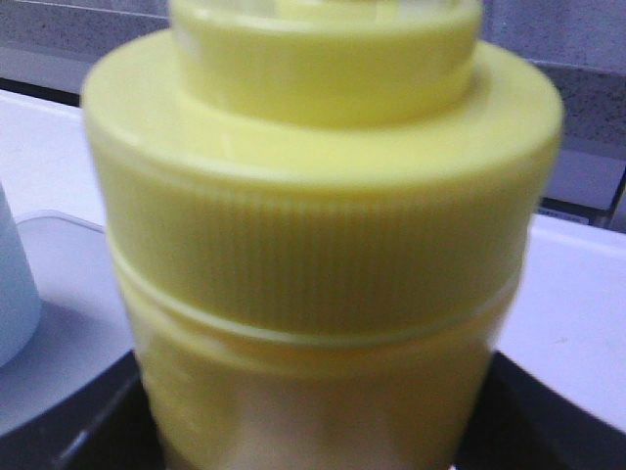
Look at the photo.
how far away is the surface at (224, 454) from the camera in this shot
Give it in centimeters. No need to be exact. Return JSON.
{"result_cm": 7}
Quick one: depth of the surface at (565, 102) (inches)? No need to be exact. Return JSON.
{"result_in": 10}
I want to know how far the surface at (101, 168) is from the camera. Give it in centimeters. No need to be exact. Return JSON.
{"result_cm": 6}
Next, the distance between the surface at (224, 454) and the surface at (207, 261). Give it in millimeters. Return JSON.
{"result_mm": 29}
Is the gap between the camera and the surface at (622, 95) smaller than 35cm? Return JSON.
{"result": true}
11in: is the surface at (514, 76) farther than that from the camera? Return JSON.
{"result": false}
